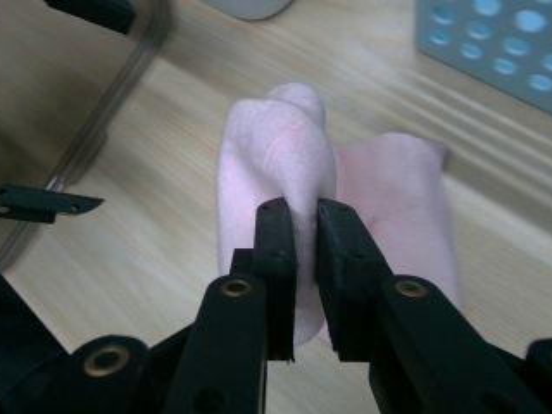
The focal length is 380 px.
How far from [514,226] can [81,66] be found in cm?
27.6

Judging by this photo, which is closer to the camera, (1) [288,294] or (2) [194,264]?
(1) [288,294]

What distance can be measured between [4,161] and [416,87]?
274 mm

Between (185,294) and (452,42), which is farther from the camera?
(185,294)

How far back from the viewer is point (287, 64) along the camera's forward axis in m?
0.209

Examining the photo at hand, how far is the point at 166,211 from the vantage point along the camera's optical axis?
0.708ft

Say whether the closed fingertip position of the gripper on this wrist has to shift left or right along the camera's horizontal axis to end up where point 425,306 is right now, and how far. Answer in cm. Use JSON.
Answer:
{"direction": "right", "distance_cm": 1.9}

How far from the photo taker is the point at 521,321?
15.8cm

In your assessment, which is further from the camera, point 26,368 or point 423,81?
point 26,368

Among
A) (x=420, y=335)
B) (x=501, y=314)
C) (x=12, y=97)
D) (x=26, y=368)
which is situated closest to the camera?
(x=420, y=335)

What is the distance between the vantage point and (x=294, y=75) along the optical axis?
207mm

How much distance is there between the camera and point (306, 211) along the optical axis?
9.6 cm

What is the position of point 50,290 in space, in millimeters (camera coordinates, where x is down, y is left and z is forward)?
(52, 140, 231)

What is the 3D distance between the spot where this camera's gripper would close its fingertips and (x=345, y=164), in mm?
83

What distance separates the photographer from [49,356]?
0.230 meters

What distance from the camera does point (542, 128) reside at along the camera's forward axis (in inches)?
6.59

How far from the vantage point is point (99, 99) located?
0.802 feet

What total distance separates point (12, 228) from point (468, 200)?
0.274 metres

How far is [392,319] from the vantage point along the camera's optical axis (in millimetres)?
64

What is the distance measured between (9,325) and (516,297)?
0.960 ft

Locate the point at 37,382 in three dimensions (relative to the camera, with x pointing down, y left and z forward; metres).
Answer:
(0.106, 0.144, 0.223)

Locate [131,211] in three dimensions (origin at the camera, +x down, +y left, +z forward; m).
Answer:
(0.003, 0.086, 0.223)

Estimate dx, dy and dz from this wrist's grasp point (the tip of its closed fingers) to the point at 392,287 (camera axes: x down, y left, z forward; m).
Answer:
(0.009, -0.015, -0.042)

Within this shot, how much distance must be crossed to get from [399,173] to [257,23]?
0.403ft

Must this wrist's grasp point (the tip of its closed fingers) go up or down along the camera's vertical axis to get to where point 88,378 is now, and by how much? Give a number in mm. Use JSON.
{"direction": "down", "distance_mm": 17}

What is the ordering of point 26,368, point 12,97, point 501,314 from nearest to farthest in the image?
point 501,314 → point 26,368 → point 12,97

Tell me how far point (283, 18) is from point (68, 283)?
205 millimetres
